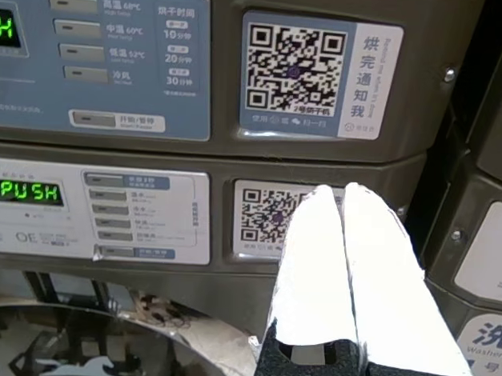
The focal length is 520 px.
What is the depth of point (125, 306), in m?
0.522
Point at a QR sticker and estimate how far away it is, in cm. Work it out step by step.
Location: (292, 54)
Opposite edges: (247, 65), (342, 74)
Size in pixels = √((342 - 247)² + (74 - 65)²) = 95 px
Actual size ≈ 6.1 cm
Depth = focal length × actual size / size in pixels = 520 × 6.1 / 95 = 33.4 cm
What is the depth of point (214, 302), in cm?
50.1
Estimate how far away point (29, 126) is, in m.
0.357
